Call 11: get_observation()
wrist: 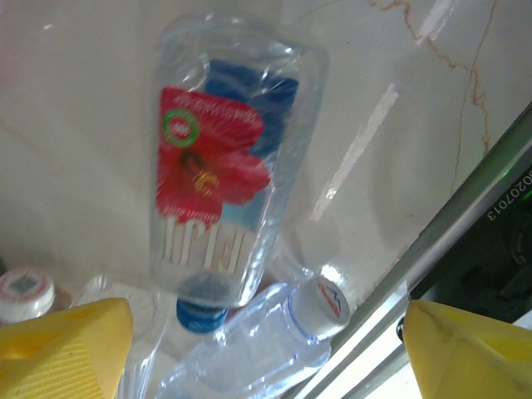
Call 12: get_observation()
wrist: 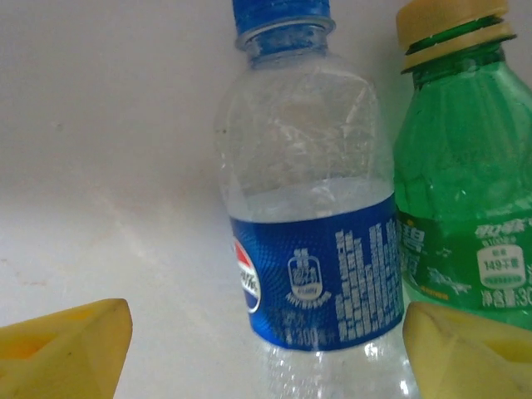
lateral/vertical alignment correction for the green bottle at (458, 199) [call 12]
right 2.2 inches and up 1.2 inches

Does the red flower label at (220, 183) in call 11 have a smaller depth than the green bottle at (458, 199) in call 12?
no

